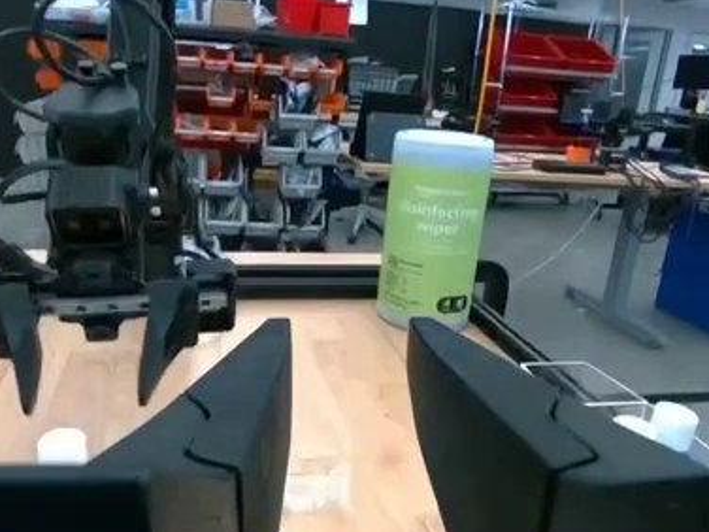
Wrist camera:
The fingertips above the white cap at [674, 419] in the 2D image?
Yes.
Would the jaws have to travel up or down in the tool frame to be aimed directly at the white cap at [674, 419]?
Down.
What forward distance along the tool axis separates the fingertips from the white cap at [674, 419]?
199 millimetres.
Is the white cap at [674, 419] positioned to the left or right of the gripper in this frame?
Right.
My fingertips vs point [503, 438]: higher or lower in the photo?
Higher.
